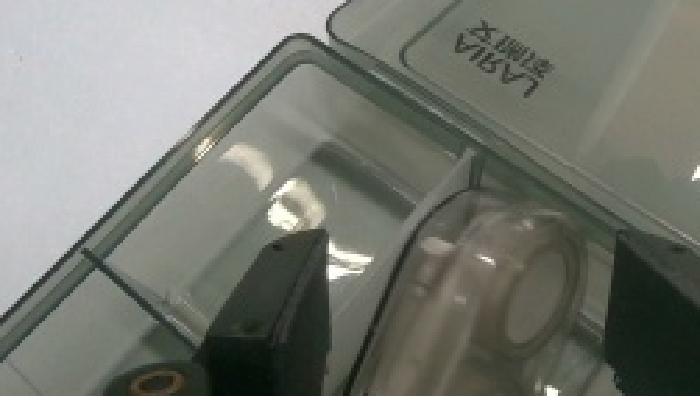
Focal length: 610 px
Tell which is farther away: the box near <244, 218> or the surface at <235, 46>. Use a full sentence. Between the box near <244, 218> and the surface at <235, 46>, the greater distance from the camera belongs to the surface at <235, 46>.
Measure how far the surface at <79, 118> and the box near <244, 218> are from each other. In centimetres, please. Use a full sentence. The direct distance between the surface at <79, 118> and the box near <244, 218> works out to 6.1 centimetres.
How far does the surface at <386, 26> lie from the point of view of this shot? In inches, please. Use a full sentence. The estimated depth of the surface at <386, 26> from the camera is 7.2 inches.
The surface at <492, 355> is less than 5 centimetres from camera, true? No.
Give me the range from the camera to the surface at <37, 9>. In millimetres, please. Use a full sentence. The distance from the camera to the surface at <37, 9> is 208 millimetres.
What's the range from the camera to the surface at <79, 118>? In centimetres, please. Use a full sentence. The depth of the surface at <79, 118> is 18.8 centimetres.
